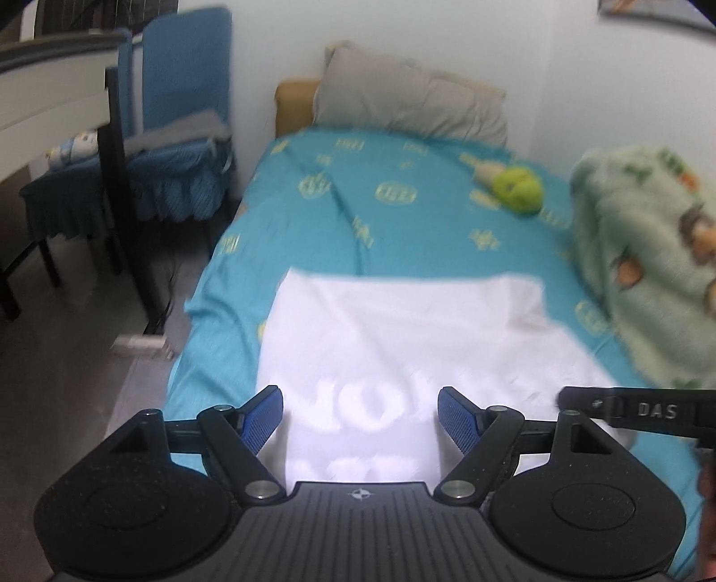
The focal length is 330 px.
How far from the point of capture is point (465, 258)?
0.463m

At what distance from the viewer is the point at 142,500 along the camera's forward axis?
1.85 inches

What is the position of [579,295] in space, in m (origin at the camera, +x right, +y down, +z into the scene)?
(0.346, -0.025, 0.452)

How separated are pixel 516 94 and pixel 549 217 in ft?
2.871

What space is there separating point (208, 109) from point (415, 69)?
77.9 cm

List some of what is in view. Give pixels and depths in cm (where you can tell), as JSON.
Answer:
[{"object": "green plush toy", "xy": [517, 190], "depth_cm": 65.0}, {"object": "grey pillow", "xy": [411, 105], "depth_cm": 95.5}, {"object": "teal bed sheet", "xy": [402, 224], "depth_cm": 52.4}, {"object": "dark table leg", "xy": [127, 215], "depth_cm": 62.6}, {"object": "pale green fleece blanket", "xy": [649, 268]}, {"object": "white T-shirt", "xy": [402, 340]}]

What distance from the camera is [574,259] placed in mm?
523

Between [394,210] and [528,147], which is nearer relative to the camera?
[394,210]

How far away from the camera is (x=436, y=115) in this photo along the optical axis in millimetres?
972

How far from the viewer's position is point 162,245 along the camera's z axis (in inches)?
43.08

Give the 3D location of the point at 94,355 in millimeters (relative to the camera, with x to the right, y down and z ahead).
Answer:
(-776, 128, 730)

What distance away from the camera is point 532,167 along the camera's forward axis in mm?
1060

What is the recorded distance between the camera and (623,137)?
767 mm

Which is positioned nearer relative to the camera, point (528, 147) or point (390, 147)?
point (390, 147)

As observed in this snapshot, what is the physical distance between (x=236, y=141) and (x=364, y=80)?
0.573m

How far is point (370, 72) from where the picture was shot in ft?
3.002

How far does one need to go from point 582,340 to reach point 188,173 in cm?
100.4

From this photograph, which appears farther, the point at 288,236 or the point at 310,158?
the point at 310,158
